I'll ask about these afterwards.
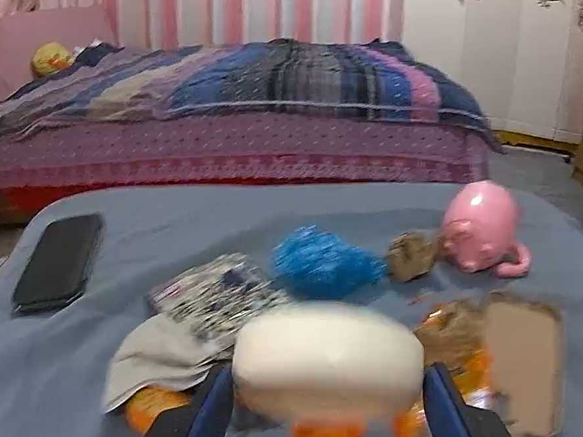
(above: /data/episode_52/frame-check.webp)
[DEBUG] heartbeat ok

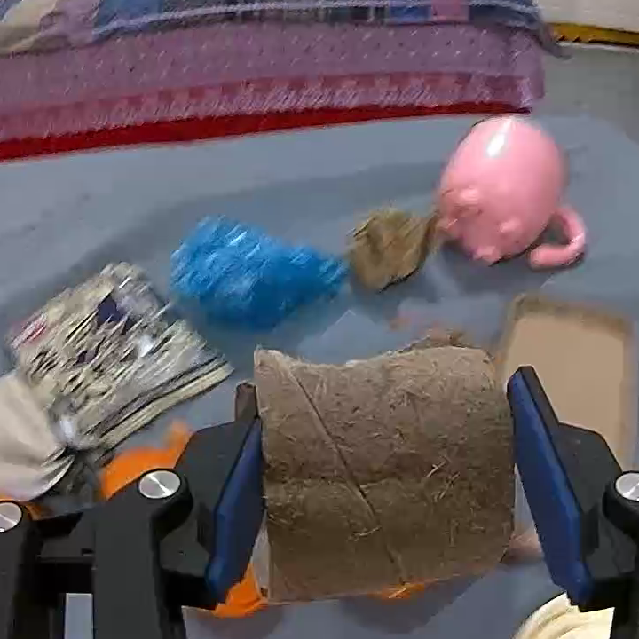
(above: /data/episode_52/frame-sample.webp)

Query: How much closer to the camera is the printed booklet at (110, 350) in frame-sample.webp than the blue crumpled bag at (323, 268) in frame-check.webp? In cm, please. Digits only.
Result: 7.5
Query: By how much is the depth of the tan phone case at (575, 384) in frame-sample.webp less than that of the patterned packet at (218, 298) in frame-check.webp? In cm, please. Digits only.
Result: 5.7
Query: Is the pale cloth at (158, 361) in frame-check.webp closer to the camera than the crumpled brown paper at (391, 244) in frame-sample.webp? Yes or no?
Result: yes
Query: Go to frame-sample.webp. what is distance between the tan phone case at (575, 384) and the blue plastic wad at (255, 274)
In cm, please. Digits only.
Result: 17.4
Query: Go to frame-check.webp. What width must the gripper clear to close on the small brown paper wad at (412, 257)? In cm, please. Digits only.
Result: 5.2
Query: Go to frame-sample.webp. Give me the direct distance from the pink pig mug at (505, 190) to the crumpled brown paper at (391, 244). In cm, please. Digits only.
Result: 7.4
